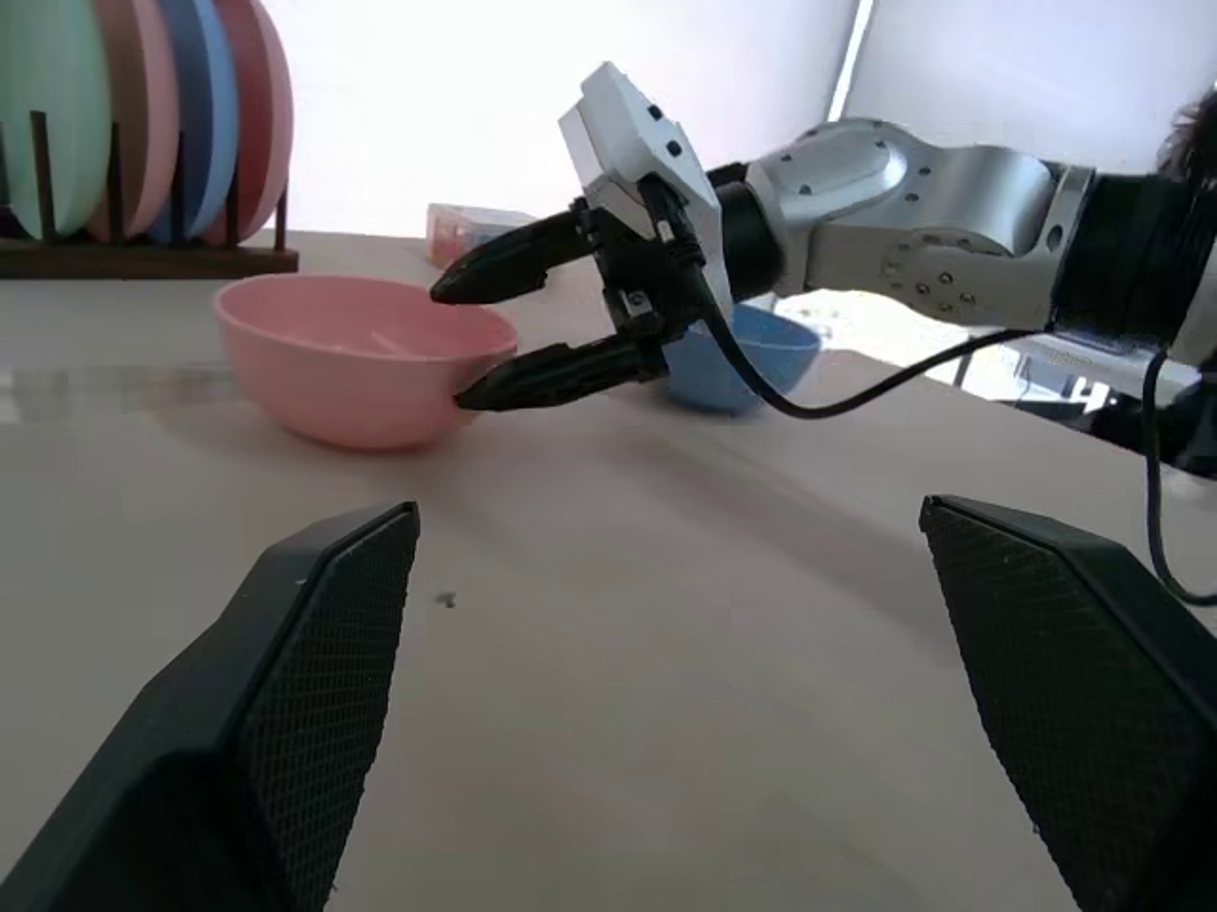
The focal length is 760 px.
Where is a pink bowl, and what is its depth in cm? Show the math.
Location: (331, 380)
Opposite edges: (229, 355), (486, 370)
Apparent size = √((486 - 229)² + (370 - 355)²) = 257 px
Real size ≈ 10.2 cm
Depth = focal length × real size / apparent size = 760 × 10.2 / 257 = 30.2 cm
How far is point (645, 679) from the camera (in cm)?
22.7
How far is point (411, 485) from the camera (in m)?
0.31
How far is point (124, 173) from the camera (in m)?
0.48
